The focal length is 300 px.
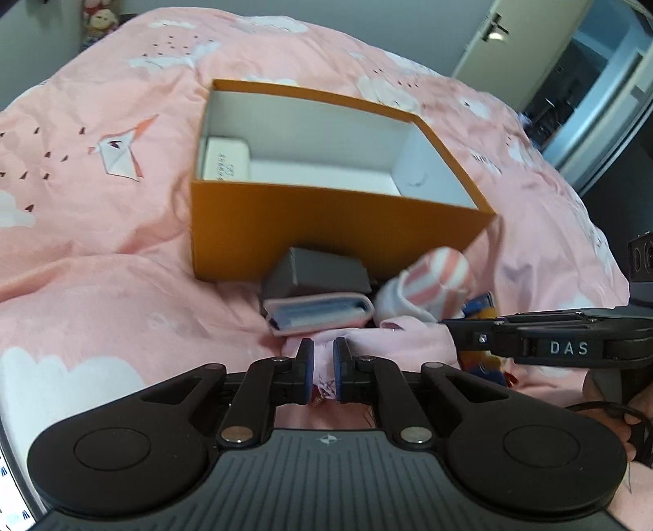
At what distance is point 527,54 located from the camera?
1.48m

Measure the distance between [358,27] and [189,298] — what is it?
2.06m

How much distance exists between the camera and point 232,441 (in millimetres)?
55

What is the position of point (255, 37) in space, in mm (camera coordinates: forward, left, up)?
(486, 151, 492)

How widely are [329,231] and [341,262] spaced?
2.8 cm

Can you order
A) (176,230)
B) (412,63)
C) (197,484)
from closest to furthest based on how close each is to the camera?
(197,484)
(176,230)
(412,63)

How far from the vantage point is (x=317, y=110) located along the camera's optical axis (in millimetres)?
368

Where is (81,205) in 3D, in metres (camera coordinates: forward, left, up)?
(0.248, 0.270, 0.074)

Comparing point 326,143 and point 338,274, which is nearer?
point 338,274

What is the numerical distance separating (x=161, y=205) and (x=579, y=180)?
235.6cm

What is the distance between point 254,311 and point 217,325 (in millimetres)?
49

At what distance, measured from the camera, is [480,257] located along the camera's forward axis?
1.197 feet

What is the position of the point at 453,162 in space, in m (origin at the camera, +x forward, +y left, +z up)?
(0.347, -0.160, 0.140)

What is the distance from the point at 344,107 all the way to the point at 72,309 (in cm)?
38.5

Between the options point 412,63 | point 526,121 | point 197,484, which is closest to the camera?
point 197,484

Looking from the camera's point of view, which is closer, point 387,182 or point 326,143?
point 326,143

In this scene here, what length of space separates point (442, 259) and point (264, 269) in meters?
0.16

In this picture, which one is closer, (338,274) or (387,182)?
(338,274)

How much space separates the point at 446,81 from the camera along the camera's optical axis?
0.99 metres

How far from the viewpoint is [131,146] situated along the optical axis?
310 mm

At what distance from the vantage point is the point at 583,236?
376 mm

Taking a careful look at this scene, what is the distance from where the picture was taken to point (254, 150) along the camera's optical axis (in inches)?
15.69

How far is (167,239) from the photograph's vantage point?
0.903 feet
